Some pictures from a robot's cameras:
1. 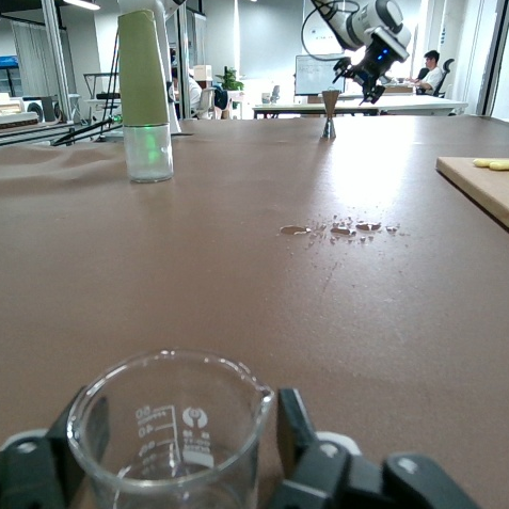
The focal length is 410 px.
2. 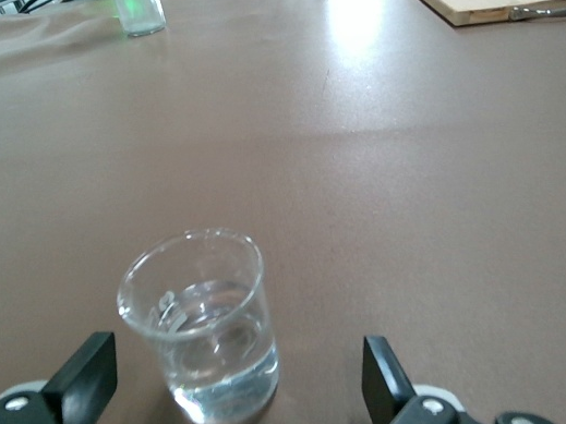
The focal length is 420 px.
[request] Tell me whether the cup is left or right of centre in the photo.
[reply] Left.
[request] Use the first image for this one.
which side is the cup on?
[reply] Left.
